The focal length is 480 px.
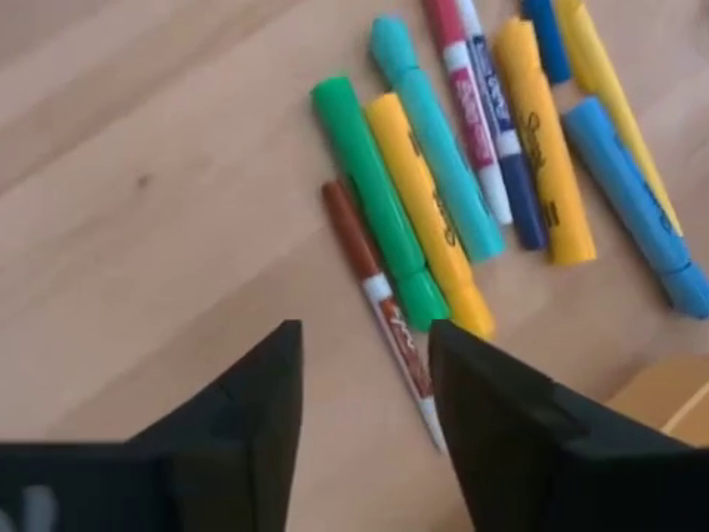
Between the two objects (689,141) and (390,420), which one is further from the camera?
(689,141)

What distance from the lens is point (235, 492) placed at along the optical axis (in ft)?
0.195

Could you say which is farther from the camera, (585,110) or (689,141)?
(689,141)

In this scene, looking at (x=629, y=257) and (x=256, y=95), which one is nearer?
(x=256, y=95)

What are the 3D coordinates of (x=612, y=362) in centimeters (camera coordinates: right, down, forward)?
(13.0, 4.9, 25.3)

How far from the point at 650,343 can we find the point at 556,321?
5.4 centimetres

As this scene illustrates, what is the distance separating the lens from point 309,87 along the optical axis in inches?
9.18

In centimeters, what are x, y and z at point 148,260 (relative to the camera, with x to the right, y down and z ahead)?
(-9.2, -0.2, 20.4)

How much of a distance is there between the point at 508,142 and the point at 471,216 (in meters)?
0.044

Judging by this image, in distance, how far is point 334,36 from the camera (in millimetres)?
239

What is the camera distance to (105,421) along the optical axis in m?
0.193

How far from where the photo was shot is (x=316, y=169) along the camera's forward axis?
0.755 feet

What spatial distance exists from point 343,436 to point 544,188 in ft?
0.493

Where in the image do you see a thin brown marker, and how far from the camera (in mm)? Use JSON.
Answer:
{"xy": [375, 302], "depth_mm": 218}

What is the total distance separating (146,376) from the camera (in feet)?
0.655

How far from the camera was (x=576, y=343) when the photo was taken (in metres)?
0.250

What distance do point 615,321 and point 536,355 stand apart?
0.155ft

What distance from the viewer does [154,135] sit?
210 mm
